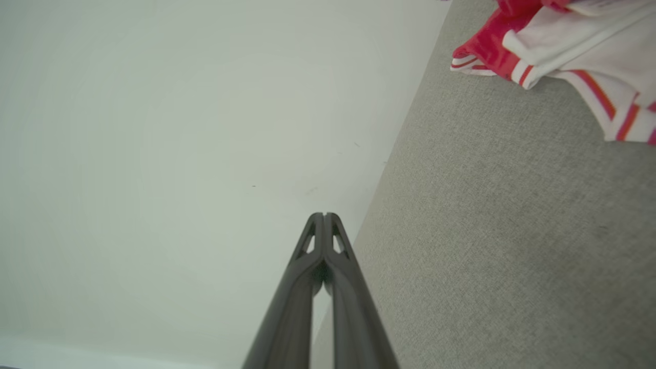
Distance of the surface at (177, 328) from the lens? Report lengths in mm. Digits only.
1006
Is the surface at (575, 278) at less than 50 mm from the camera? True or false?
false
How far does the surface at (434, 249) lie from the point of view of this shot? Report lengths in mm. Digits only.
224
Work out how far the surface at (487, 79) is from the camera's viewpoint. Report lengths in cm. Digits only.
20.3
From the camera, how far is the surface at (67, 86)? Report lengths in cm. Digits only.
56.5
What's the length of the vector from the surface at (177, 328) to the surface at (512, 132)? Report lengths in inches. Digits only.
49.1
